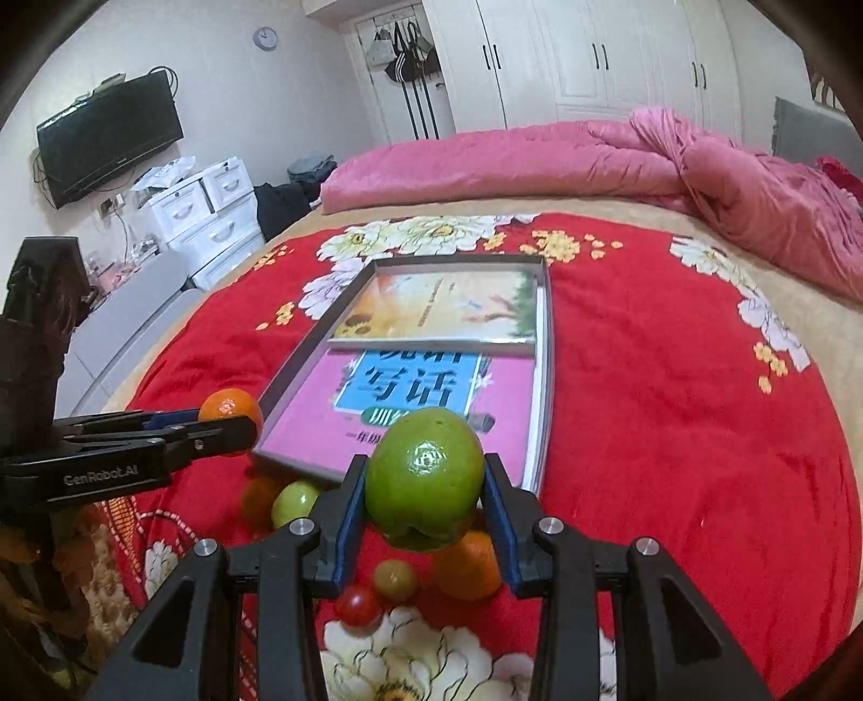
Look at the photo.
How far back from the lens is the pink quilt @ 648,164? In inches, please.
19.0 in
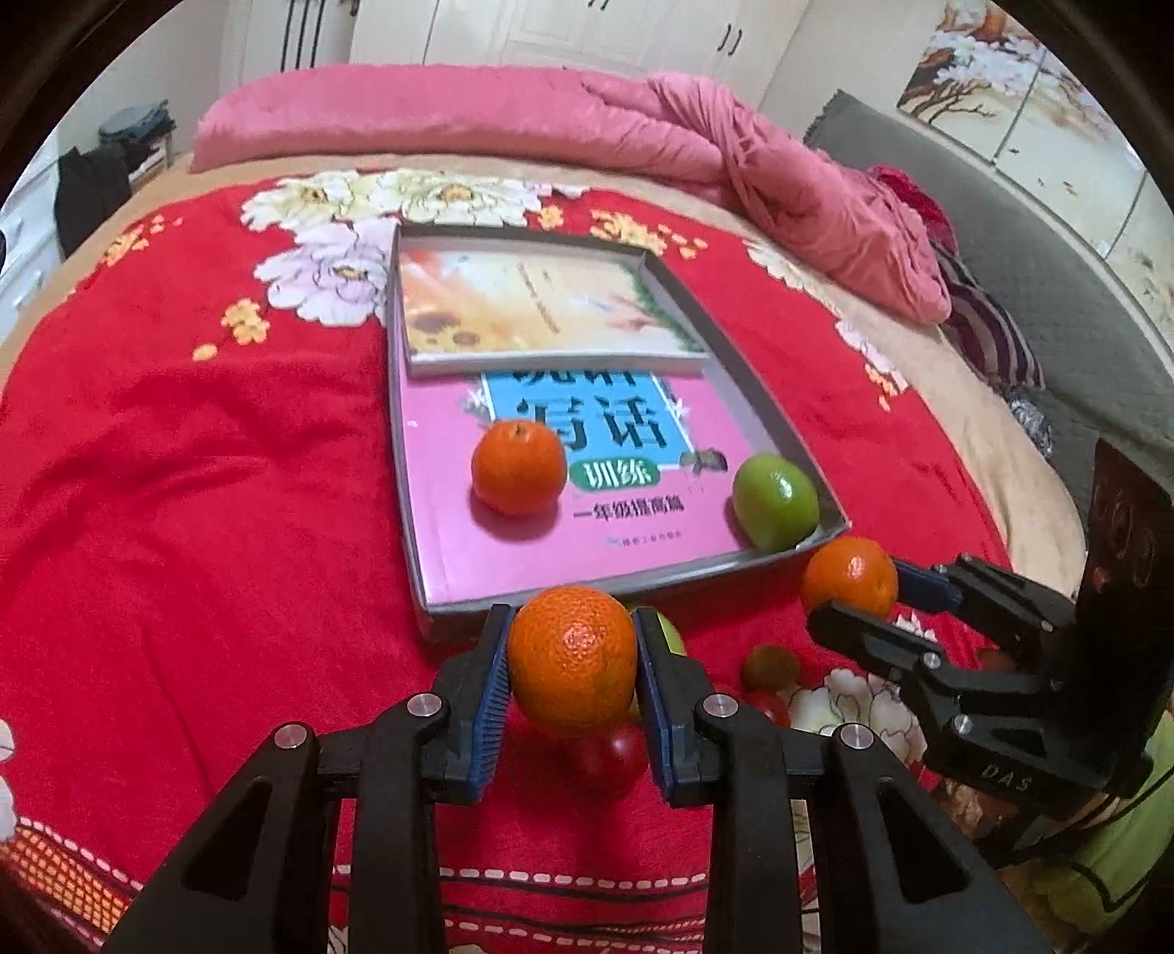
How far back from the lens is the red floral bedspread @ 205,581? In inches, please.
5.5 in
